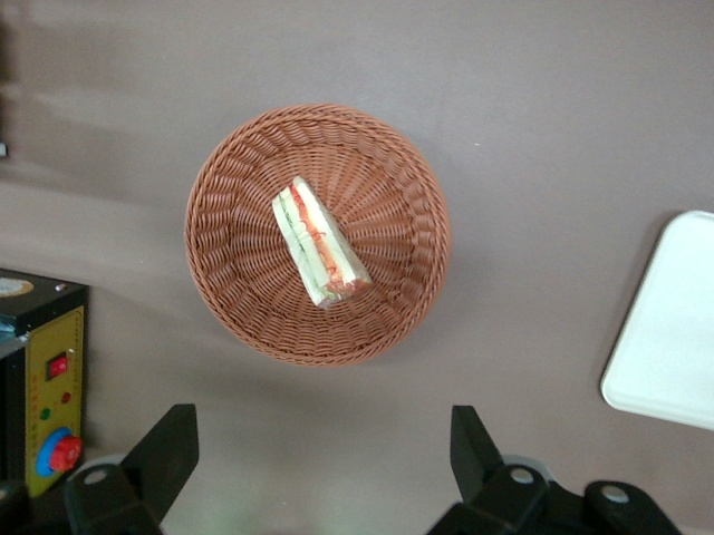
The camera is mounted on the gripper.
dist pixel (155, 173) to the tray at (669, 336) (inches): 26.3
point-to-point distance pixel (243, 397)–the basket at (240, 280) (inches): 6.7
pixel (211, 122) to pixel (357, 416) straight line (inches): 16.5
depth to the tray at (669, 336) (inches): 21.4
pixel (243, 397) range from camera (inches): 23.2
